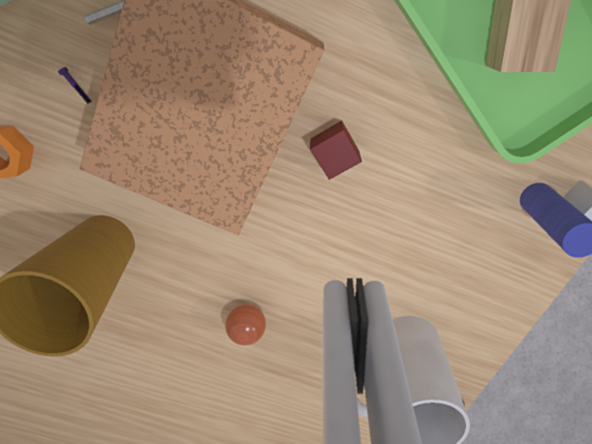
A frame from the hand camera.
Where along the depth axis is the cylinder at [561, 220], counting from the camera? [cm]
Maybe 33.3 centimetres.
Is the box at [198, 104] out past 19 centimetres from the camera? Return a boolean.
true
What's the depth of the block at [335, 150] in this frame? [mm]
Its depth is about 355 millimetres.
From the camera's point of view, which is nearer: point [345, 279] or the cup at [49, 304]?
The cup at [49, 304] is closest.
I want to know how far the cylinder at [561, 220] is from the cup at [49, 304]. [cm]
approx 40.9 centimetres
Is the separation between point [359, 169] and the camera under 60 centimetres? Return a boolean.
true
